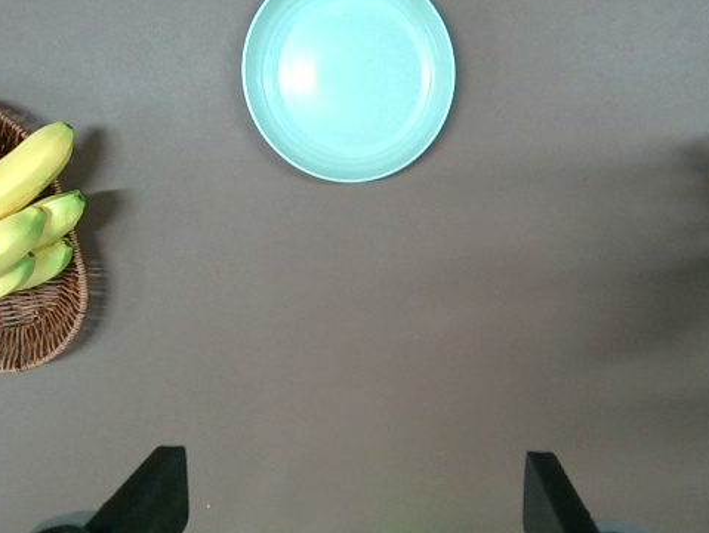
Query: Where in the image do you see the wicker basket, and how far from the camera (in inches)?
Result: (5, 335), 24.7 inches
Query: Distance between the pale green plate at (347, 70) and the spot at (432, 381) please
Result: about 13.5 inches
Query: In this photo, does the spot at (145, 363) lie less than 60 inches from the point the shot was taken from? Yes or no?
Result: yes
